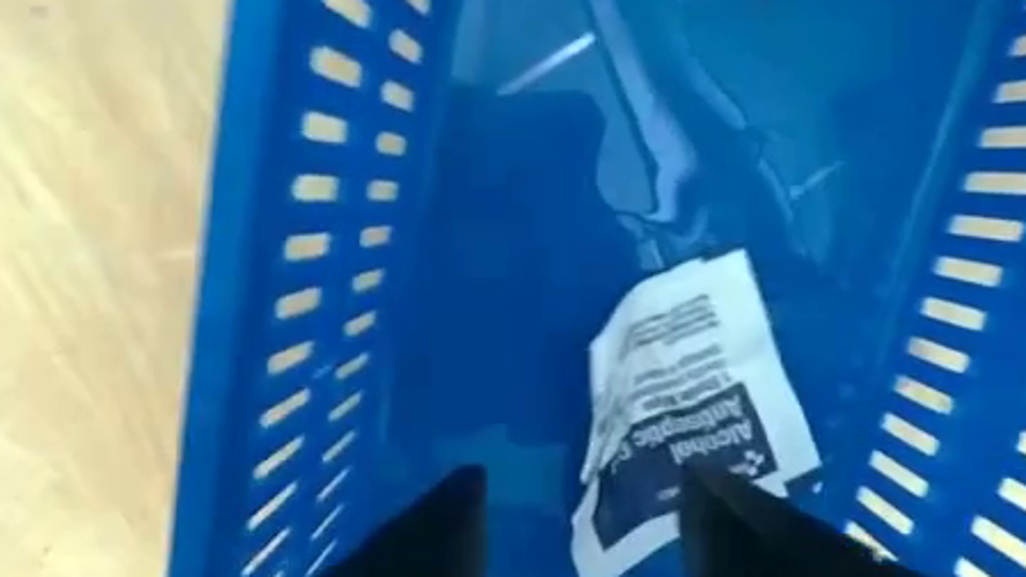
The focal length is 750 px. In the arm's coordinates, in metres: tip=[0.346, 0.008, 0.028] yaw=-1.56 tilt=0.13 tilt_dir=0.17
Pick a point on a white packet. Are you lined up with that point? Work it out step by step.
White packet: pixel (697, 404)
Where the gripper would land: (569, 431)
Gap right in the image ≈ 0.022 m
Gap up in the image ≈ 0.007 m
Image right, in the arm's axes = (cos(yaw), sin(yaw)) = (cos(-1.56), sin(-1.56)) = (0.011, -1.000)
Image up, in the arm's axes = (-sin(yaw), cos(yaw)) = (1.000, 0.011)
Move = gap right × image right + gap up × image up = 0.022 × (0.011, -1.000) + 0.007 × (1.000, 0.011) = (0.007, -0.022) m
New position = tip + move = (0.346, 0.008) + (0.007, -0.022) = (0.353, -0.014) m
Distance to move = √(0.007² + (-0.022)²) = 0.023 m
Lined up (within 0.02 m)? 0.023 ≥ 0.02, so no
